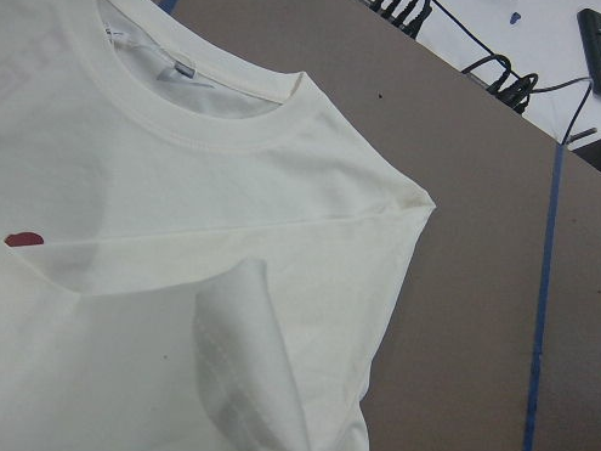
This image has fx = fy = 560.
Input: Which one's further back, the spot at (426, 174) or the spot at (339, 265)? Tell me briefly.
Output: The spot at (426, 174) lies farther out.
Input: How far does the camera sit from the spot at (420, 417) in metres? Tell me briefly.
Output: The spot at (420, 417) sits about 0.412 m away.
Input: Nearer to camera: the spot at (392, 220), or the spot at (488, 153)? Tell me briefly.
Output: Should be the spot at (392, 220).
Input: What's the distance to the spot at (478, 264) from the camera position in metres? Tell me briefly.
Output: Close to 0.484 m.
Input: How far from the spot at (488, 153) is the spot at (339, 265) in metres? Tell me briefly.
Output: About 0.209 m apart.
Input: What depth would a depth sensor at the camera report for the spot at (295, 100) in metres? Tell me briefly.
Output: About 0.432 m.
